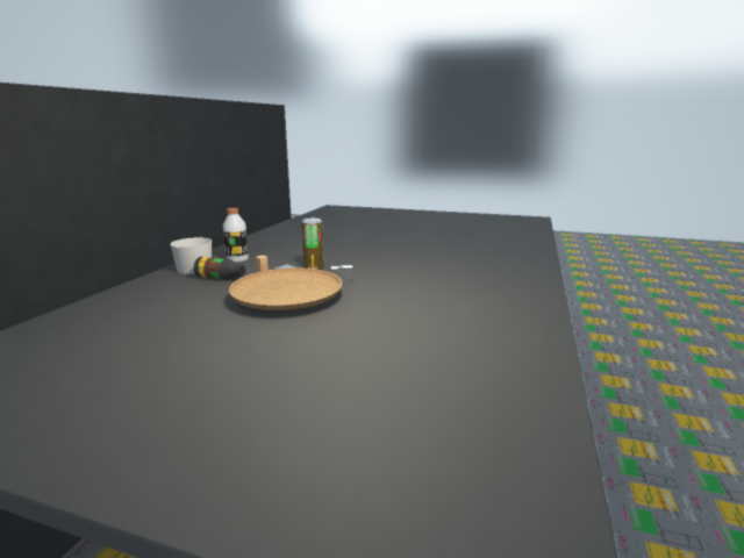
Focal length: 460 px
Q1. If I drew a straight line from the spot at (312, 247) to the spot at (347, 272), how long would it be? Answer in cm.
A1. 12.8

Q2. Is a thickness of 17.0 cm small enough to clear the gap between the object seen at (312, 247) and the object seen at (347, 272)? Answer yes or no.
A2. no

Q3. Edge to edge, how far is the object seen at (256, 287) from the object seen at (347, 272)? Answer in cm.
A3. 1.3

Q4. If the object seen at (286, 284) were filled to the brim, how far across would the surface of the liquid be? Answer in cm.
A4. 24.1

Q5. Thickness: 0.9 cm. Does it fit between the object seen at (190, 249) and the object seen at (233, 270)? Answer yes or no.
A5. yes

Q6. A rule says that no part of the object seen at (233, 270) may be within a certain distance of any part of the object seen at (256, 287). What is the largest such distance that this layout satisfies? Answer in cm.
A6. 4.2

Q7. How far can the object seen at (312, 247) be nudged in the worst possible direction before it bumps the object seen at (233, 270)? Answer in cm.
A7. 15.3

